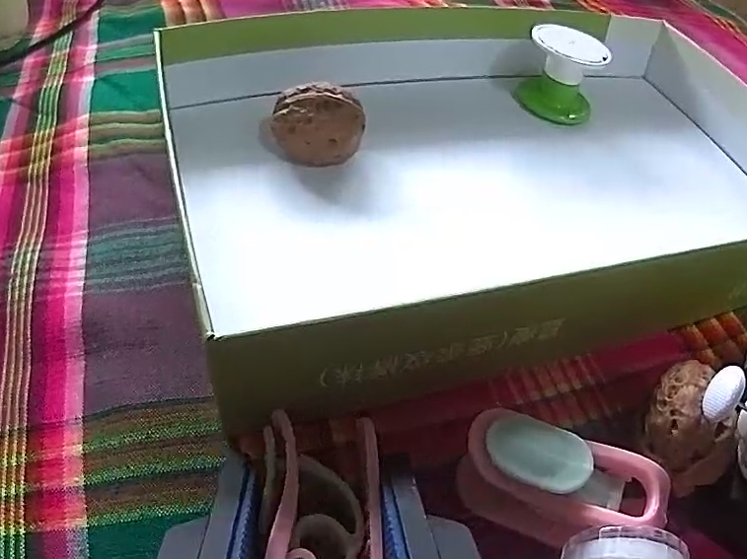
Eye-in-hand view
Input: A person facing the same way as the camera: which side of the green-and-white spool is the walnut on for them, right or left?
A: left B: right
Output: A: left
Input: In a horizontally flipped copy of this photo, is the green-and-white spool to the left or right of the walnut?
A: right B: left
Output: B: left
